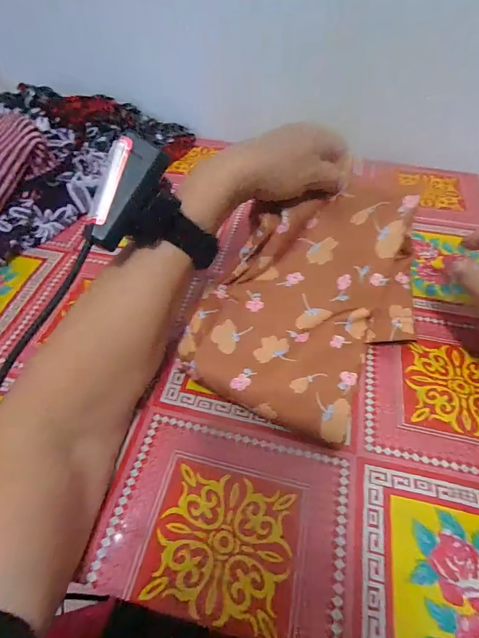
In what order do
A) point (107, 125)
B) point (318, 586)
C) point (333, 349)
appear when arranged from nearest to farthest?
point (318, 586) < point (333, 349) < point (107, 125)

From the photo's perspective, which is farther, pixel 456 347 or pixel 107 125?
pixel 107 125

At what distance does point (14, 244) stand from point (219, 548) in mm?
358

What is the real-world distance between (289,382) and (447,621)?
0.159 meters

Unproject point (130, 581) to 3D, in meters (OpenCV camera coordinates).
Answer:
(-0.067, 0.161, 0.209)

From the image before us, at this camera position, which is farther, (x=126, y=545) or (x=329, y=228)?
(x=329, y=228)

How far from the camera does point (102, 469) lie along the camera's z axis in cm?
22.2

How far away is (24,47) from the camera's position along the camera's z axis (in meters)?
0.567

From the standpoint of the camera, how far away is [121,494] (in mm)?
235

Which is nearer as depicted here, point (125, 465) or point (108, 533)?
point (108, 533)

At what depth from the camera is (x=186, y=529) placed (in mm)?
223

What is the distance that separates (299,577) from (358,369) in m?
0.145

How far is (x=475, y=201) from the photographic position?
1.421 feet

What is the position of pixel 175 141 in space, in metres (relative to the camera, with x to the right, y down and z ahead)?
(-0.096, -0.265, 0.509)

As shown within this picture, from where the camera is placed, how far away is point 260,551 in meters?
0.215

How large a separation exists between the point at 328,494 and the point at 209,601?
9.7 cm

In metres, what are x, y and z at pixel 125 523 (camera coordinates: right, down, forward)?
(-0.075, 0.136, 0.226)

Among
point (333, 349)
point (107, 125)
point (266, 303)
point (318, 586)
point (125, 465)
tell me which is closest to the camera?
point (318, 586)

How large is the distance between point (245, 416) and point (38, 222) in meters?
0.326

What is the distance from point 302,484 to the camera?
9.46 inches

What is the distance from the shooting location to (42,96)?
473mm

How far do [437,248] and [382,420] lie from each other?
224mm

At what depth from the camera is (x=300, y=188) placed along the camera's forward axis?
0.911ft
